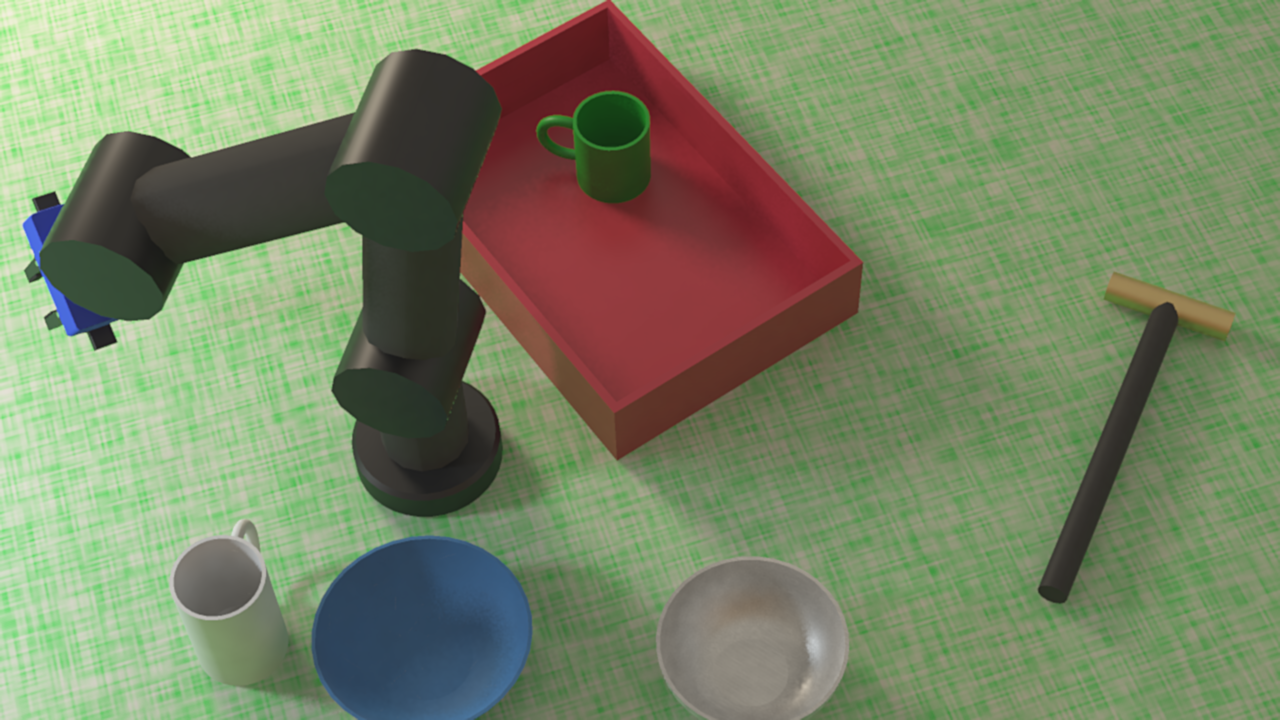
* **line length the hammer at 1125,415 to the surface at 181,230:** 0.80 m
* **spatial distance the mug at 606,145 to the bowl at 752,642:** 0.53 m
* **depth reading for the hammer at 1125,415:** 1.87 m
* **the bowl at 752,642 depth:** 1.79 m
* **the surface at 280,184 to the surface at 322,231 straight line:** 0.49 m
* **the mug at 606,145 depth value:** 2.07 m
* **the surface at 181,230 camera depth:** 1.59 m
